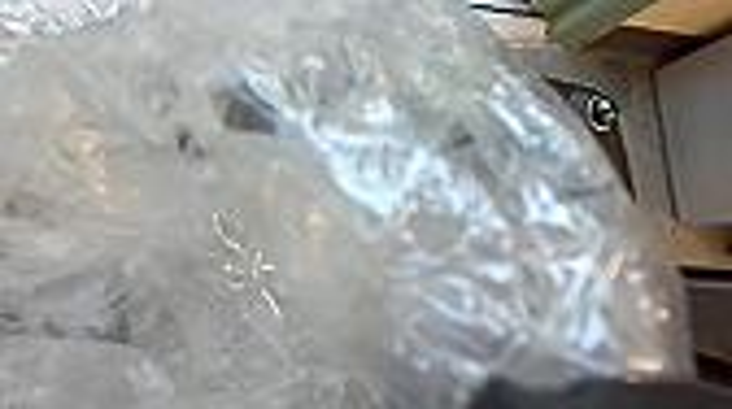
From the camera, how far is pixel 538,19?
Answer:
Close to 939 millimetres.
How far from the camera would you say pixel 599,67 is?
Answer:
Its depth is about 1027 millimetres.
From the camera, how far is pixel 594,50?
Answer:
Around 1024 millimetres.
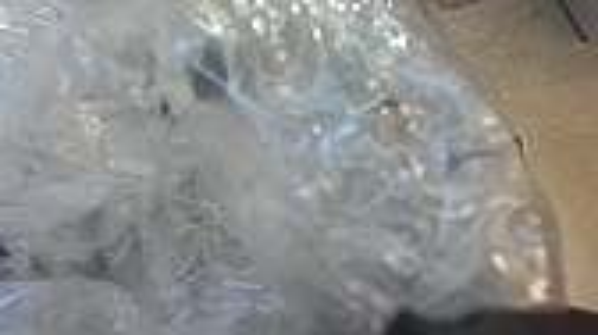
From the camera, how far is pixel 571,58?
Answer:
Close to 921 millimetres.
How far from the camera would you say pixel 503,19 is?
Answer:
Its depth is about 1140 millimetres.
From the camera, how far is pixel 489,40?
Answer:
Around 1118 millimetres.
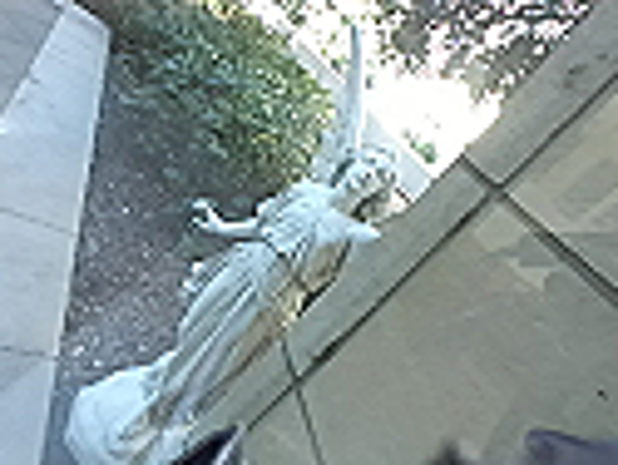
From the camera, how far is the statue located at 244,269?
Answer:
Close to 1055 millimetres.
How far from the camera would you say pixel 145,165 is?
Answer:
Its depth is about 2369 millimetres.
From the camera, how far is pixel 269,383?
Answer:
Around 663 millimetres.
